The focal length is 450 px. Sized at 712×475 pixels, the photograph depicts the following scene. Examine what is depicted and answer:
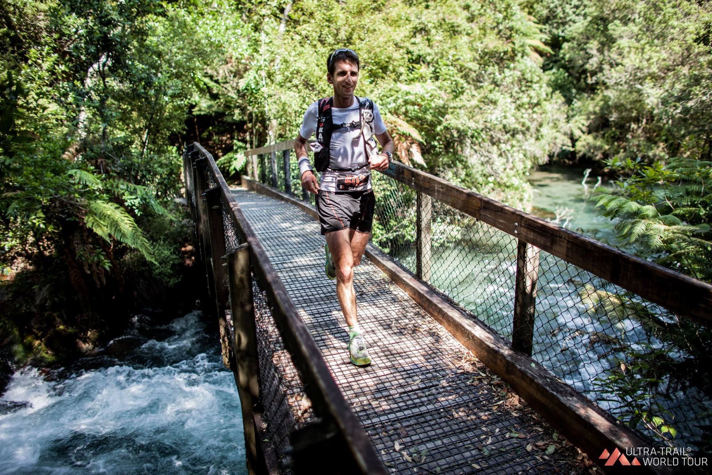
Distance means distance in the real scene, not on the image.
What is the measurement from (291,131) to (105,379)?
6.52 metres

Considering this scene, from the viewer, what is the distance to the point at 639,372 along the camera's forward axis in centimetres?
332

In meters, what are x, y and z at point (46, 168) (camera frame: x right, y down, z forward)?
(-4.14, -0.92, 6.00)

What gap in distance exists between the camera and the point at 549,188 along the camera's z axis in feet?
60.2

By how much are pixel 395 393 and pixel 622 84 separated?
18.2m

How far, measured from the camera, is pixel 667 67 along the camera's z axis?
47.5 ft

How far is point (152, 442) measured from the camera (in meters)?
5.09

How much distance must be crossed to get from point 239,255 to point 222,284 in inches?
106

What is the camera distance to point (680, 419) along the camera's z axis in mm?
4410

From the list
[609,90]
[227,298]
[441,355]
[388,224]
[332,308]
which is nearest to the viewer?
[441,355]

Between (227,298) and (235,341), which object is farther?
(227,298)

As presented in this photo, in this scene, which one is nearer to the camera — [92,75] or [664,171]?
[664,171]

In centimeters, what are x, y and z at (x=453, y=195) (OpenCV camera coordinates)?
(78, -33, 356)

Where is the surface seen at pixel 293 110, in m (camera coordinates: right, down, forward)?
(-1.46, -2.98, 10.57)

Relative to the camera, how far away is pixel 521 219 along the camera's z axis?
2850 millimetres

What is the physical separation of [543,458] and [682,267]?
3.25 m

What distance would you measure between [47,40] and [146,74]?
166 centimetres

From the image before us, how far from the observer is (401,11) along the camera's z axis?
12.0 m

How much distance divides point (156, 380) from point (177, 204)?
4849mm

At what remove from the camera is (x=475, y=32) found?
1256cm

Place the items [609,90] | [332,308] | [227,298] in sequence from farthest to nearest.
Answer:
[609,90], [227,298], [332,308]

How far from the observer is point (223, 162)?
1622 centimetres

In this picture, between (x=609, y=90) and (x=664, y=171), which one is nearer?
(x=664, y=171)
